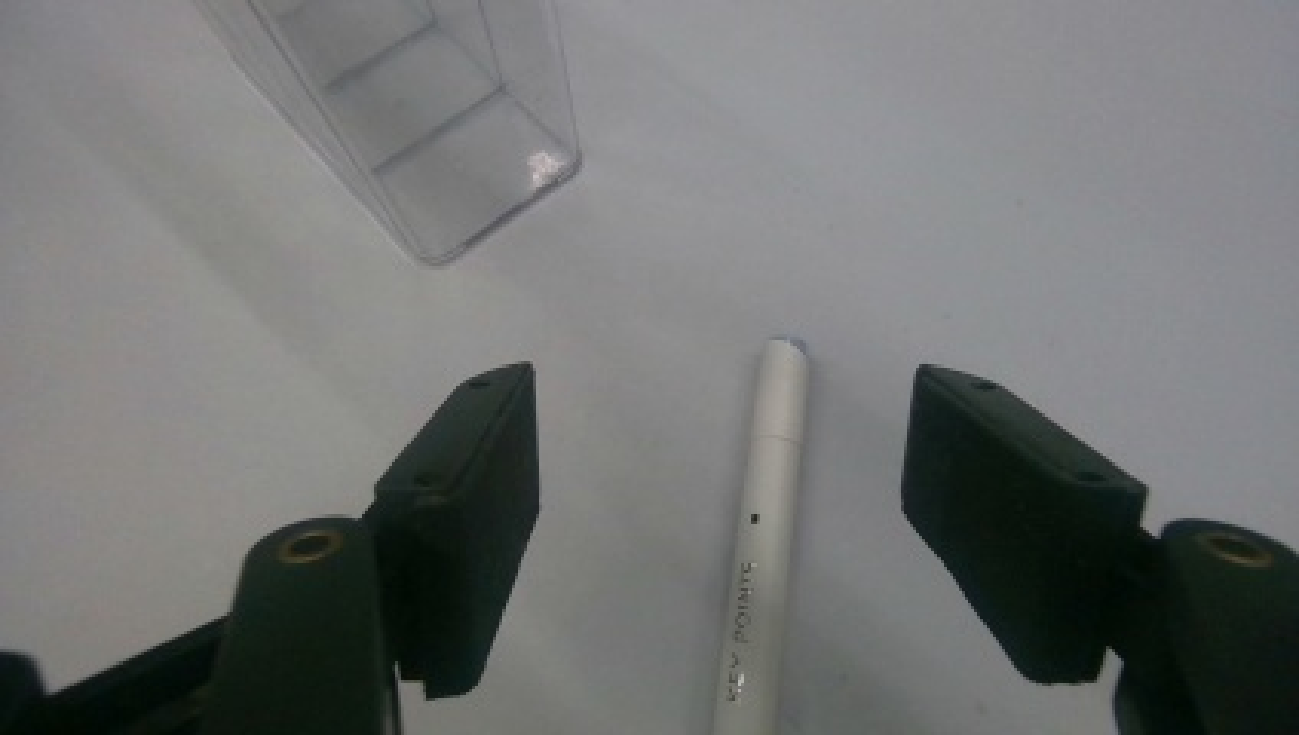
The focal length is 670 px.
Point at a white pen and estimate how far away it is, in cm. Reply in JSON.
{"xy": [770, 592], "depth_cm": 14.2}
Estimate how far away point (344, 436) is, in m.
0.171
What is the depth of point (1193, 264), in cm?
18.7
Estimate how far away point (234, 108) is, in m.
0.219
